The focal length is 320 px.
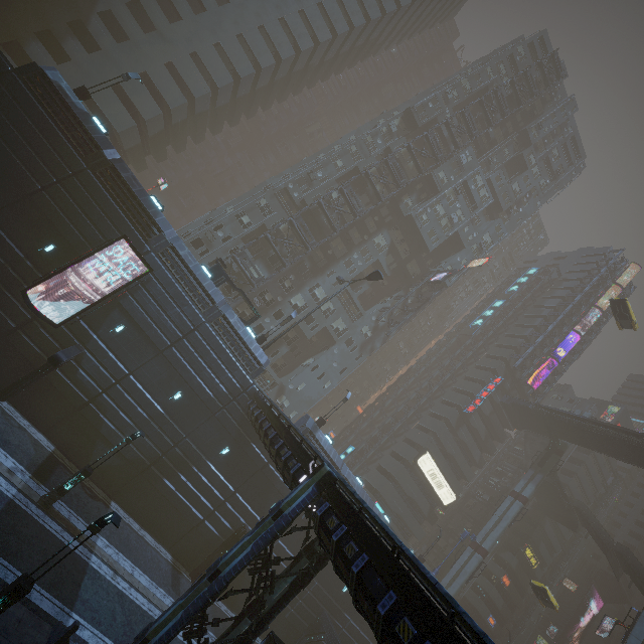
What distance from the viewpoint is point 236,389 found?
970 inches

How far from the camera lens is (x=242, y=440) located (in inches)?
985

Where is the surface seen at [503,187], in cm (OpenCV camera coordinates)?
(2965, -2193, 5256)

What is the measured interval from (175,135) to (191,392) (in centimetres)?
3446

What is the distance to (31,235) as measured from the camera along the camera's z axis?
1945 centimetres

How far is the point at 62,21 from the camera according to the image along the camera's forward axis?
30375 mm

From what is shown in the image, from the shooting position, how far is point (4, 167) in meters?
18.7

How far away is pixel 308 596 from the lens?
2809 cm

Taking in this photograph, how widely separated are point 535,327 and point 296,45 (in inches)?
2216

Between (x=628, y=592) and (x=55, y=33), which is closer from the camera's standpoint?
(x=55, y=33)

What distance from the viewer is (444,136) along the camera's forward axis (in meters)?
49.2

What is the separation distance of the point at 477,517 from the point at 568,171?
6618cm

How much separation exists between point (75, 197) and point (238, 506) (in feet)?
80.2

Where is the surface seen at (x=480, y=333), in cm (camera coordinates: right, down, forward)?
(2969, 217, 6031)

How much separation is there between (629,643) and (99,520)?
45364 millimetres

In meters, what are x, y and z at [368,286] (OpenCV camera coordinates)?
(6.83, -5.21, 46.97)

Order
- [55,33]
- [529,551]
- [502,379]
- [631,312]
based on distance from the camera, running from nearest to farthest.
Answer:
[55,33] < [631,312] < [502,379] < [529,551]

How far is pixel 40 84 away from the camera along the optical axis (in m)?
19.5

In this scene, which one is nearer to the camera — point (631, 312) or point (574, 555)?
point (631, 312)

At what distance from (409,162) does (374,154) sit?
5015 millimetres

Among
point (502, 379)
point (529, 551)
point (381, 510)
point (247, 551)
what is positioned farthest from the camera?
point (529, 551)

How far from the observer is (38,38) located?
29812 millimetres

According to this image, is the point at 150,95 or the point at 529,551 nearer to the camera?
the point at 150,95
